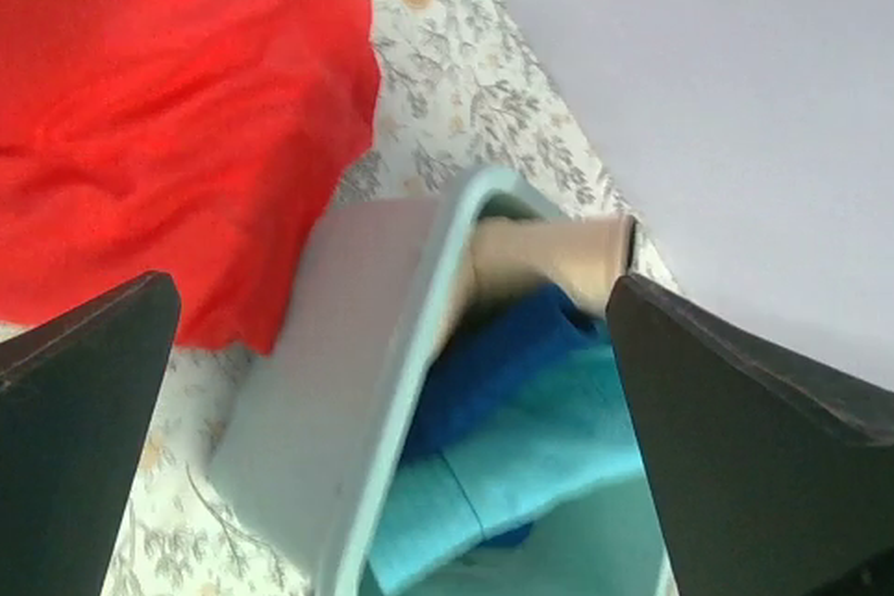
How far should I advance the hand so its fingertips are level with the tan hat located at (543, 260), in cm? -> 9.9 cm from the fingertips.
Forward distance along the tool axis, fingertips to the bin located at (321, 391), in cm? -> Estimated 6.5 cm.
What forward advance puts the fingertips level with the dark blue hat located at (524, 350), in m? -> About 0.060 m, forward only.
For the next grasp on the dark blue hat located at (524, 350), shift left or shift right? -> From what I can see, right.
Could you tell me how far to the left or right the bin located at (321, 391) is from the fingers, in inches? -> 1.5 in to the left.
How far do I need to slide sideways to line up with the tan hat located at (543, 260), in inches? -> My estimate is 2.5 in to the right.
